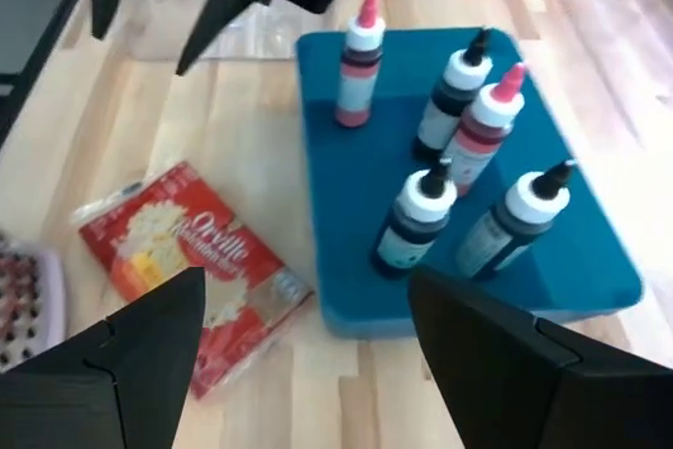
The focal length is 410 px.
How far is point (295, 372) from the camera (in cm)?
27.1
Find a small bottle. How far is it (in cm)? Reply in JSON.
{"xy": [516, 220], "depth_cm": 23.5}
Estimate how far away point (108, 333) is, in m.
0.068
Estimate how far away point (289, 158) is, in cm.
36.5
